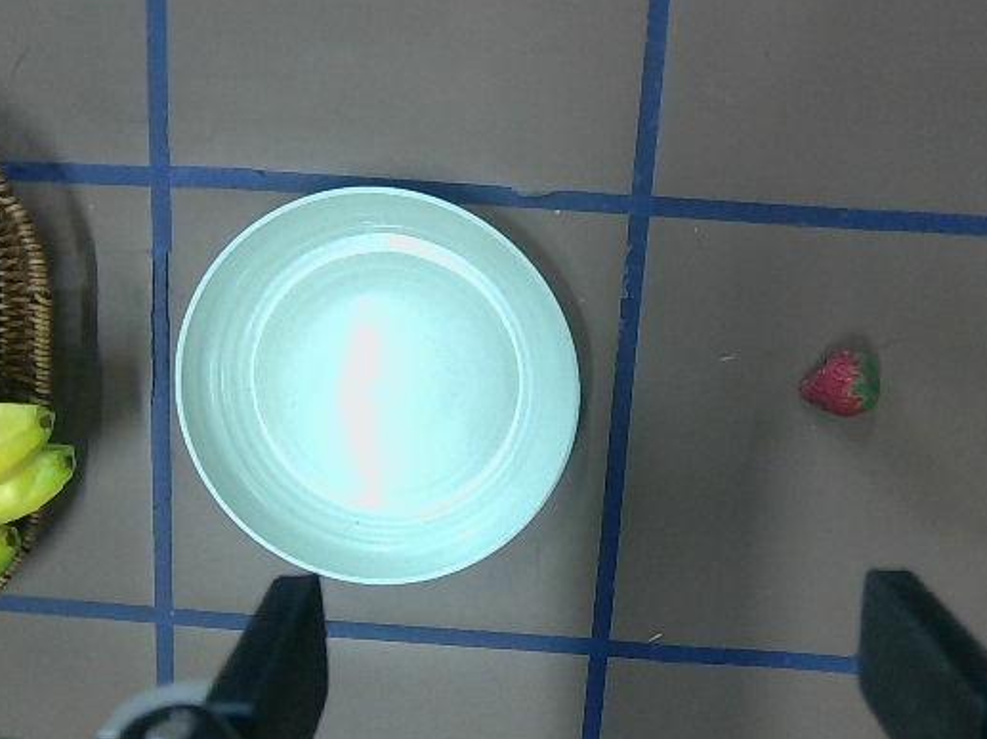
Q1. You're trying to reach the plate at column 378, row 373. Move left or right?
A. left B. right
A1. A

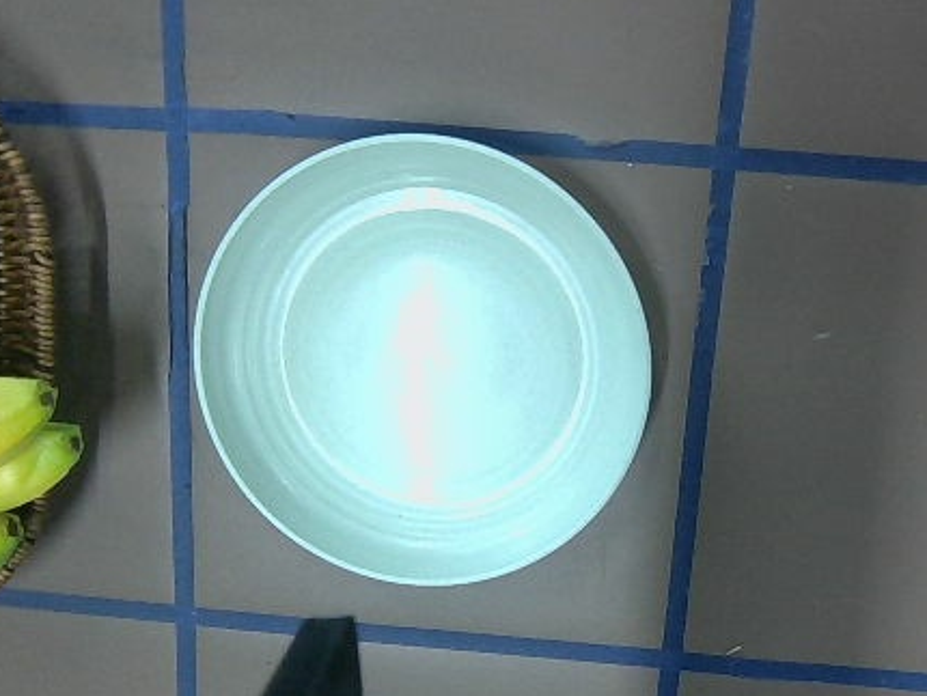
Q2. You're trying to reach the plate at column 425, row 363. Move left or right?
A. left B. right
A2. A

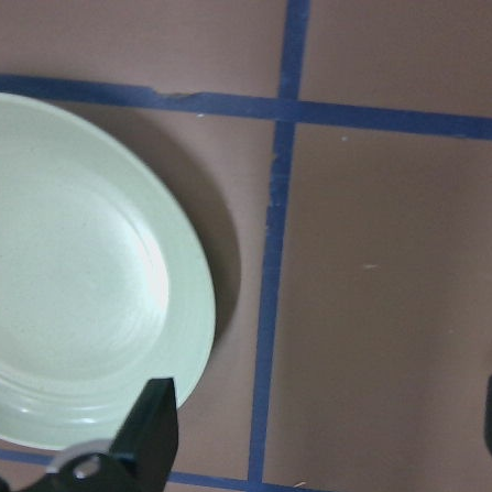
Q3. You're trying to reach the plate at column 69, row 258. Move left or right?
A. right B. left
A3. B

